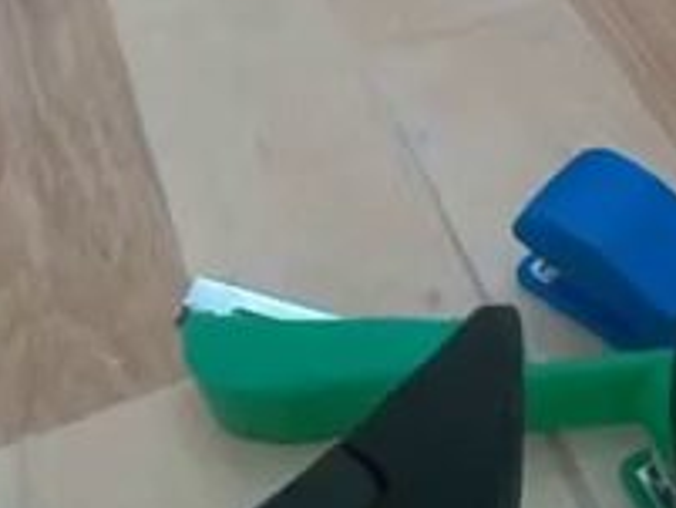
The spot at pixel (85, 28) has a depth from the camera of 231 millimetres.
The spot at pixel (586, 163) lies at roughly 163 millimetres from the camera.
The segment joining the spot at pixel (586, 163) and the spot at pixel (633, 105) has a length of 41 millimetres.
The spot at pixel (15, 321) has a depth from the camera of 188 millimetres.
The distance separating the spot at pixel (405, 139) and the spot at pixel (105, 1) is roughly 77 millimetres.
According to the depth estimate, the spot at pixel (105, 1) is 235 millimetres from the camera.
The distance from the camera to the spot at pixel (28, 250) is 197 millimetres.
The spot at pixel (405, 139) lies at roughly 200 millimetres from the camera.
